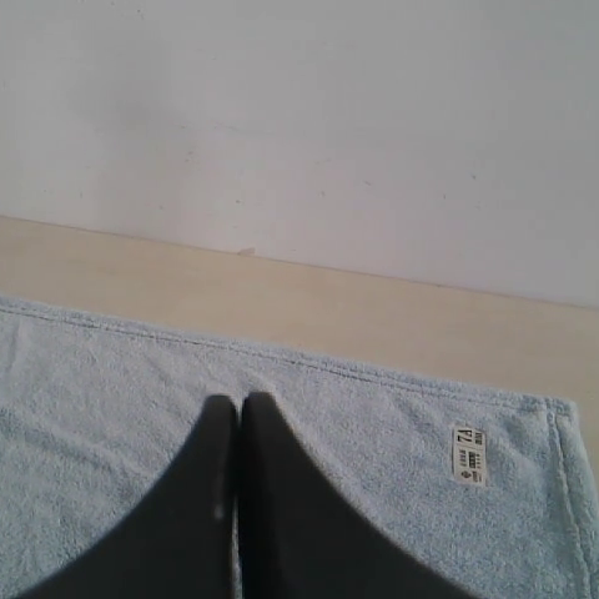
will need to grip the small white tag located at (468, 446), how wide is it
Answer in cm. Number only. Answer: 2.3
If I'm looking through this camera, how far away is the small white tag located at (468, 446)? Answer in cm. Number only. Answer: 43.3
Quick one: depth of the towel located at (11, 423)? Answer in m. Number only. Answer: 0.440
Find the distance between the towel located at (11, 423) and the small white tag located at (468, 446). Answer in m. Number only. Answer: 0.322
